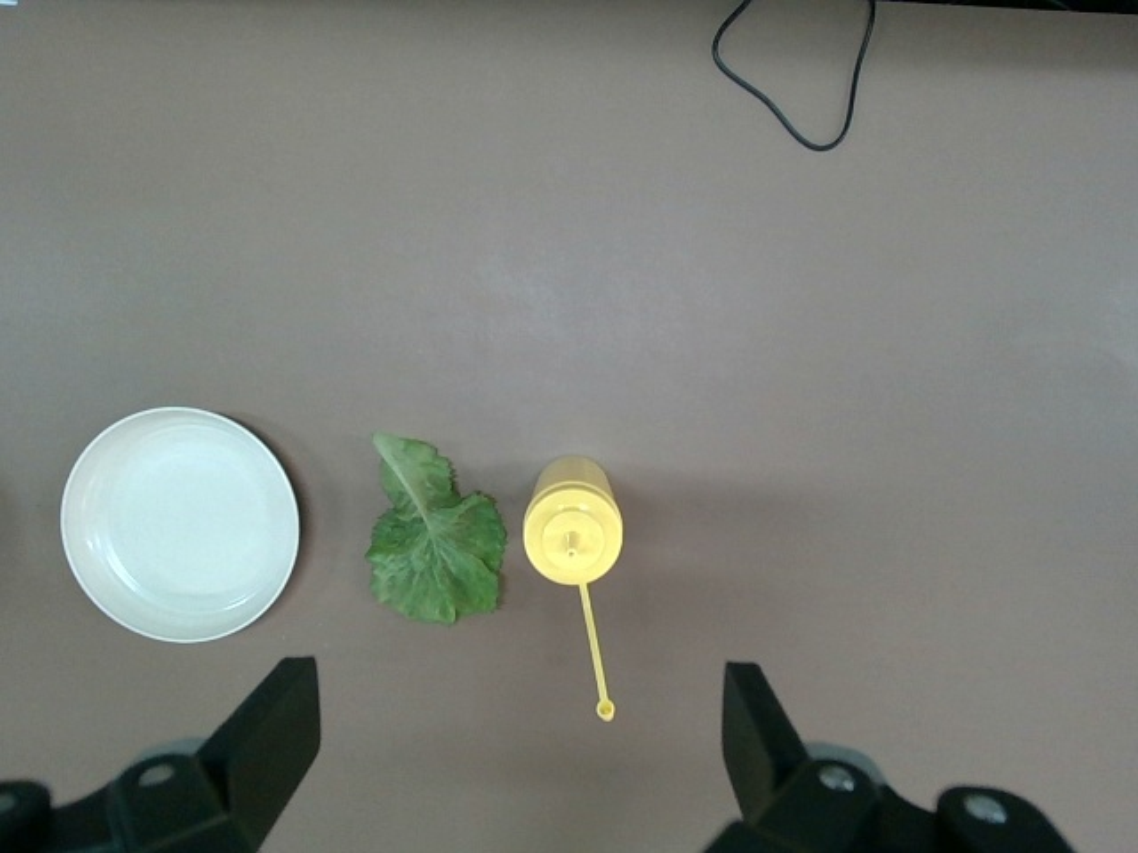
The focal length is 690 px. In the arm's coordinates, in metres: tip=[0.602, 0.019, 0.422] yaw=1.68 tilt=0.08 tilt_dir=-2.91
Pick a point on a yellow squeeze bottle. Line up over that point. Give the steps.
Yellow squeeze bottle: at (575, 528)
Going straight down, the gripper lands at: (555, 512)
Gap right in the picture ~ 0.012 m
Gap up in the picture ~ -0.009 m
Picture right, in the arm's axes = (cos(yaw), sin(yaw)) = (cos(1.68), sin(1.68)) = (-0.109, 0.994)
Picture up, in the arm's axes = (-sin(yaw), cos(yaw)) = (-0.994, -0.109)
Move = gap right * picture right + gap up * picture up = 0.012 * (-0.109, 0.994) + (-0.009) * (-0.994, -0.109) = (0.008, 0.013) m
Goal = tip + move = (0.602, 0.019) + (0.008, 0.013) = (0.610, 0.032) m
Distance to move = sqrt(0.008**2 + 0.013**2) = 0.015 m
Already lined up (within 0.02 m)? 0.015 < 0.02, so yes
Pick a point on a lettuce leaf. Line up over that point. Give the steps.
Lettuce leaf: at (436, 551)
Going straight down, the gripper lands at: (555, 512)
Gap right in the picture ~ -0.104 m
Gap up in the picture ~ -0.057 m
Picture right, in the arm's axes = (cos(yaw), sin(yaw)) = (cos(1.68), sin(1.68)) = (-0.109, 0.994)
Picture up, in the arm's axes = (-sin(yaw), cos(yaw)) = (-0.994, -0.109)
Move = gap right * picture right + gap up * picture up = -0.104 * (-0.109, 0.994) + (-0.057) * (-0.994, -0.109) = (0.068, -0.097) m
Goal = tip + move = (0.602, 0.019) + (0.068, -0.097) = (0.670, -0.078) m
Distance to move = sqrt(0.068**2 + (-0.097)**2) = 0.118 m
Already lined up (within 0.02 m)? 0.118 >= 0.02, so no
